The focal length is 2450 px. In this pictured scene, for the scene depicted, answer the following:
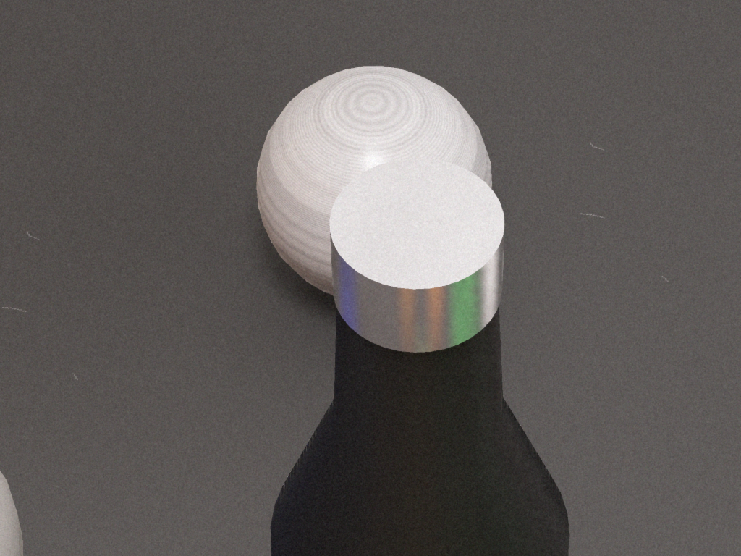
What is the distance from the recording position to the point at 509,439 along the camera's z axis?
461 millimetres

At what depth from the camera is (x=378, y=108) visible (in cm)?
66.6

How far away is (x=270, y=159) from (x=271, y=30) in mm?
115

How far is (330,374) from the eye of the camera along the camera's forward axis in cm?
69.2

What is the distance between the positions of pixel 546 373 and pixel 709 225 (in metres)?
0.075

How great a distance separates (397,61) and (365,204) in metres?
0.354

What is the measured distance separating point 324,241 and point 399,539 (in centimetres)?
21.9

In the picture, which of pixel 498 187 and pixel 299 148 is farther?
pixel 498 187

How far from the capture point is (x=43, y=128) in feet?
2.483

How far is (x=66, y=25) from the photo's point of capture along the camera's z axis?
2.579 feet

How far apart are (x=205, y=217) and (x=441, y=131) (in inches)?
3.75

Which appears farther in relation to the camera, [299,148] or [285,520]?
[299,148]

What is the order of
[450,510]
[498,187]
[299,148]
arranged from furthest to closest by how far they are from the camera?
[498,187] > [299,148] > [450,510]

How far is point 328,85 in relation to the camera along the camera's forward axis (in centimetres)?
67.8

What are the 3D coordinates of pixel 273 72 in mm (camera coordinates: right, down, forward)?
(-30, -65, 770)

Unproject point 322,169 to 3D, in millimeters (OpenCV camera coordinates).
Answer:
(-13, -29, 663)

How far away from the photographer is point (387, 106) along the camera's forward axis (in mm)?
667

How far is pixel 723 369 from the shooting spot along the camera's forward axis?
0.690 meters

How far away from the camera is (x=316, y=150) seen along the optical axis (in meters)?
0.665

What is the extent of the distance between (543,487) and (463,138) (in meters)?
0.212

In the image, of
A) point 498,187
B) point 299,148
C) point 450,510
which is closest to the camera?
point 450,510

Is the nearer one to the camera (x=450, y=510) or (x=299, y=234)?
(x=450, y=510)

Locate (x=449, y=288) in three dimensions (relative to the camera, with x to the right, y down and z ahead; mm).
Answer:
(13, 2, 412)
